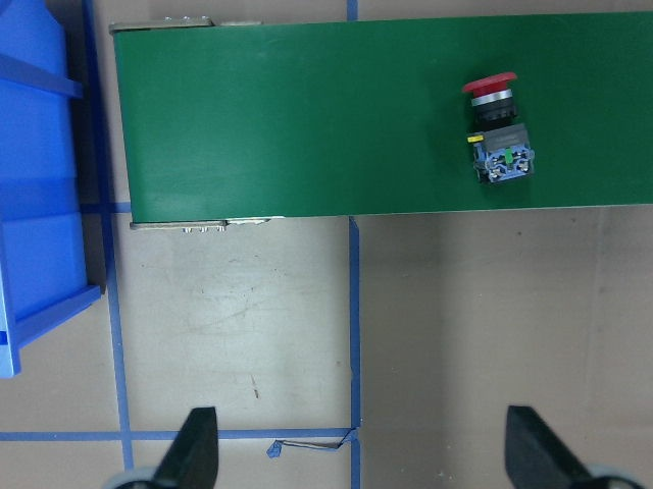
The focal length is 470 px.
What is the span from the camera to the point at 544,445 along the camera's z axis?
0.396 ft

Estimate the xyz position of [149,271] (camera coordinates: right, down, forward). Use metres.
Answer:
(-0.177, 0.025, 0.465)

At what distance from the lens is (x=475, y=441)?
0.495m

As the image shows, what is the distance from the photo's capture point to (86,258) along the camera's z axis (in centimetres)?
46.2

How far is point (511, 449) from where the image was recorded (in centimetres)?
14.1

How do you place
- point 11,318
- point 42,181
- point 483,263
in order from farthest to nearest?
point 483,263
point 42,181
point 11,318

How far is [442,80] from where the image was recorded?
0.372 m

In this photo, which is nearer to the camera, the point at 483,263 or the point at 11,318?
the point at 11,318

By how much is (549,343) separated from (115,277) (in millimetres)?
438

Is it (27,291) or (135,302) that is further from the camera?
(135,302)

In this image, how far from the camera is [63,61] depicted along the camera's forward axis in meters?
0.422

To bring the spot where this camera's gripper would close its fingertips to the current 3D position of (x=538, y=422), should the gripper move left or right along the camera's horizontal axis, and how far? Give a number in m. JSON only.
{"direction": "right", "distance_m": 0.046}

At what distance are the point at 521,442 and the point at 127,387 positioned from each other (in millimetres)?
446

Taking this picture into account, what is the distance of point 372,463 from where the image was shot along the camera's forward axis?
0.498 metres

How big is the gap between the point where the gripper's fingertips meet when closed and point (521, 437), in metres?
0.050

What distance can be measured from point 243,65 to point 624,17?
0.982 feet

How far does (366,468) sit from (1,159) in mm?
435

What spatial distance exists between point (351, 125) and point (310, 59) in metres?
0.060

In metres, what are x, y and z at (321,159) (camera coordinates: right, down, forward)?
(-0.006, -0.070, 0.380)

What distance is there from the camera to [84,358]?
47.9 centimetres

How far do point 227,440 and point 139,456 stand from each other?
0.095 metres

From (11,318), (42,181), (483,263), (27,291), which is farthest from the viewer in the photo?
(483,263)

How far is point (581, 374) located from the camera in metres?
0.483

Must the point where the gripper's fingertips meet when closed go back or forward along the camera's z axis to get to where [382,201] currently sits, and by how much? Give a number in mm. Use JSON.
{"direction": "forward", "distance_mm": 224}

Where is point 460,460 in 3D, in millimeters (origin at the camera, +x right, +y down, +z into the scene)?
(138, 226, 498)

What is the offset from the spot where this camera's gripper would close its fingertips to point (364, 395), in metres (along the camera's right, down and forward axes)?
(0.024, 0.096, 0.326)

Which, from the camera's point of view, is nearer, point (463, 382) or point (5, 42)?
point (5, 42)
